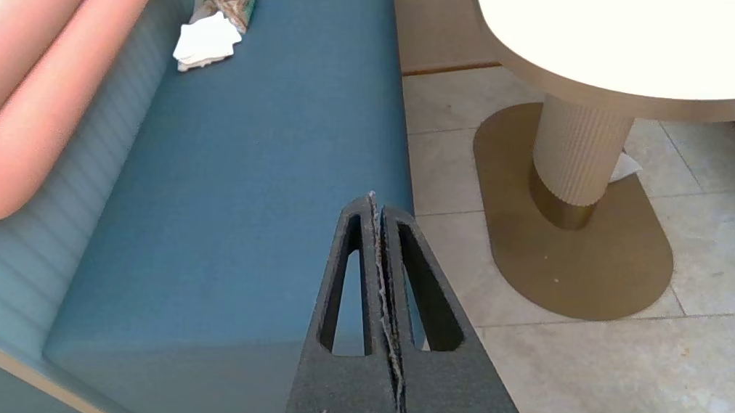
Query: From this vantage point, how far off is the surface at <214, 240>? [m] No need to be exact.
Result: about 0.73 m
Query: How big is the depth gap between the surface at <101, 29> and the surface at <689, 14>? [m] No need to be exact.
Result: about 0.34 m
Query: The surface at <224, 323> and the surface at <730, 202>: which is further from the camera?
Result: the surface at <730, 202>
